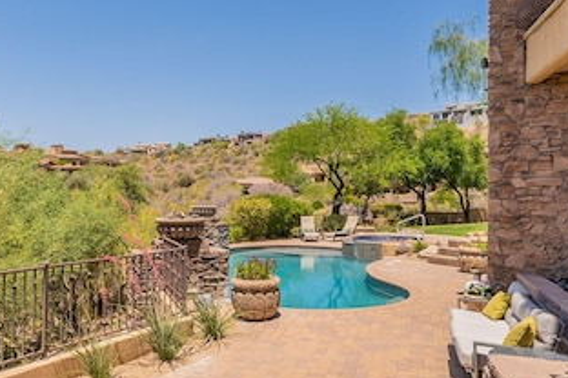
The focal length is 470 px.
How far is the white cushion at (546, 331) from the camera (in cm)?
434.4
